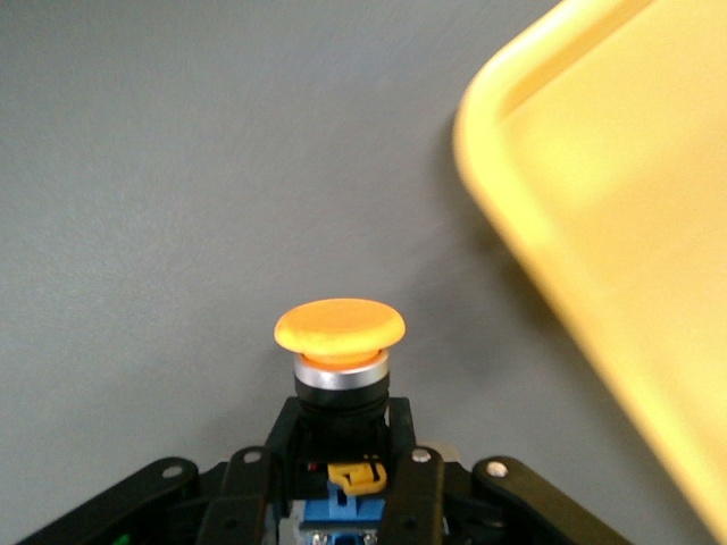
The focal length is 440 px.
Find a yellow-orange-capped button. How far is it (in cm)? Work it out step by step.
Location: (339, 334)
Endpoints: (275, 334), (403, 334)
Span in pixels = 403 - 275 = 128 px
Physical span ≈ 3.8 cm
Distance = focal length · physical span / span in pixels = 440 · 3.8 / 128 = 13.1 cm
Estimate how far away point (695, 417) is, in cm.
24.0
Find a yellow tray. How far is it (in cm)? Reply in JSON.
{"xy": [592, 125], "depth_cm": 20.5}
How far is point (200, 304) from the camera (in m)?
0.225
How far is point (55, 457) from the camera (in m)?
0.244
